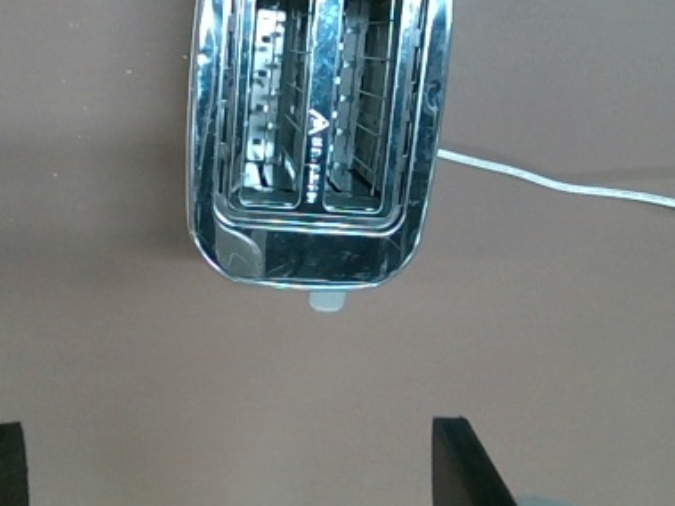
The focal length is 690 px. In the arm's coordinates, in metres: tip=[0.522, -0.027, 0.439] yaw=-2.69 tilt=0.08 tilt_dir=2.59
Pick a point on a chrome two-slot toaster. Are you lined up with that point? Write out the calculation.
Chrome two-slot toaster: pixel (323, 132)
Spot straight below the gripper: (235, 201)
Offset right in the picture ≈ 0.055 m
Offset up in the picture ≈ 0.041 m
Picture right, in the arm's axes = (cos(yaw), sin(yaw)) = (cos(-2.69), sin(-2.69)) = (-0.900, -0.436)
Picture up, in the arm's axes = (-sin(yaw), cos(yaw)) = (0.436, -0.900)
Move = offset right * picture right + offset up * picture up = 0.055 * (-0.900, -0.436) + 0.041 * (0.436, -0.900) = (-0.032, -0.061) m
Target = tip + move = (0.522, -0.027) + (-0.032, -0.061) = (0.490, -0.088) m
Distance to move = sqrt((-0.032)^2 + (-0.061)^2) = 0.069 m
Lined up (within 0.02 m)? 0.069 >= 0.02, so no
